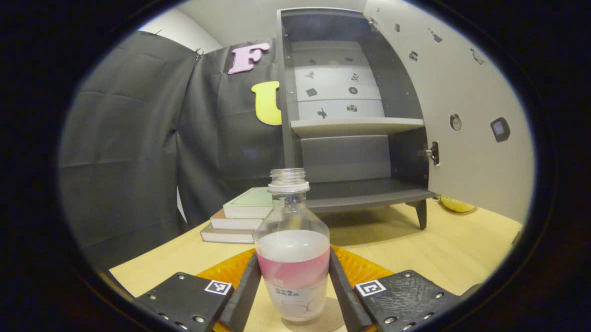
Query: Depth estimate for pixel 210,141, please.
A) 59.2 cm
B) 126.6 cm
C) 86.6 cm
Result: C
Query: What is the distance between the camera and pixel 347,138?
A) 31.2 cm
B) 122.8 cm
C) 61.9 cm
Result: C
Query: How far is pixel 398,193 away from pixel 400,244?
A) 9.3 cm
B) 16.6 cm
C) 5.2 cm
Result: B
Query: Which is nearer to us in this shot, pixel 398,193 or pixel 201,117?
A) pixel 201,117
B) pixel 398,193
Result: B
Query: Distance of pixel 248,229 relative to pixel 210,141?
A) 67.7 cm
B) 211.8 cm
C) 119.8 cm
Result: A
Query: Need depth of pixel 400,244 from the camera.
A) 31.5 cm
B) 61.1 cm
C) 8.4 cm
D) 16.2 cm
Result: A
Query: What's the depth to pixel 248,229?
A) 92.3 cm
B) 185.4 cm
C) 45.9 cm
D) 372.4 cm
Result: C
